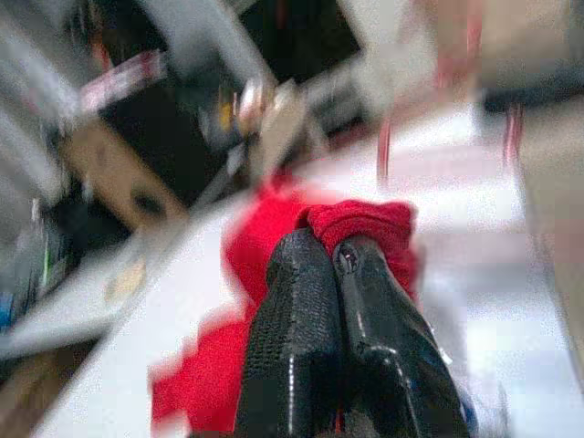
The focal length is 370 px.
Estimate depth: the point at (509, 223). Report lengths in centimetres. -> 37.8
Camera distance of the point at (540, 247), in centimetres? -> 33.5
Compute the depth of the point at (485, 348) in camera coordinates. Report lengths in centimetres. -> 28.8
Between the point at (485, 348) and the point at (105, 139), how far is it, in centimetres? -> 88.4
How far is the point at (105, 139) from me, looking through this camera, in centimetres? -> 87.1
How far away does the point at (535, 272) sit from the point where this was shot, in centimetres? -> 31.8
